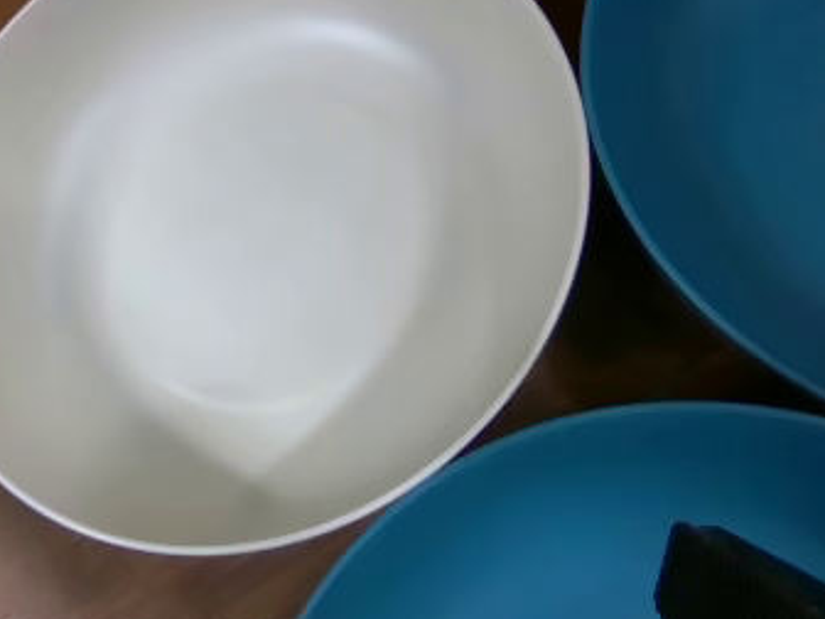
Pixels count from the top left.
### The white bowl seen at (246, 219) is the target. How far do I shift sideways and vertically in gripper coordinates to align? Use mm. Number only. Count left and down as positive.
[19, 28]

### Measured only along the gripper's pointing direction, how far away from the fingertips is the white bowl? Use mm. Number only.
184

